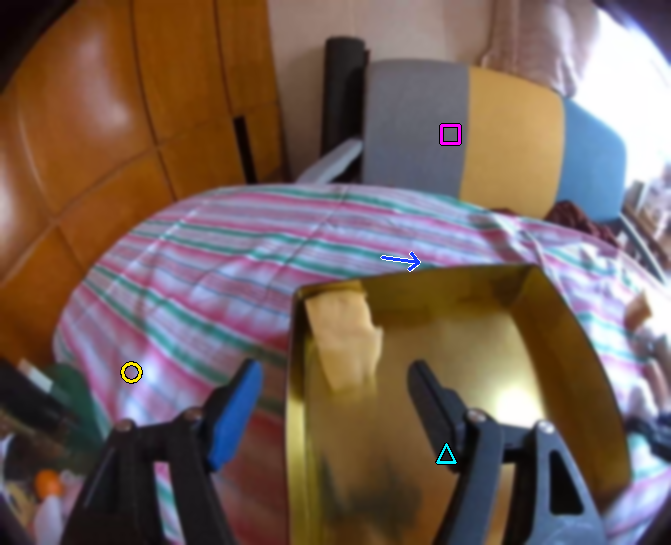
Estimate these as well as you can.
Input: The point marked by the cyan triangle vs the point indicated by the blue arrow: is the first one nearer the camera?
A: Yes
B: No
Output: A
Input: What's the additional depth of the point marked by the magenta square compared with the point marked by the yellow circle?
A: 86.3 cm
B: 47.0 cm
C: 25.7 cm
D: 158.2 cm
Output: B
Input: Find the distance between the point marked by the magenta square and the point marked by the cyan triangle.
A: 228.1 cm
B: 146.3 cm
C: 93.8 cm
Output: C
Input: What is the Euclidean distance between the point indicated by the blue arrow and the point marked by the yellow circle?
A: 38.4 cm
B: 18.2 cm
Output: A
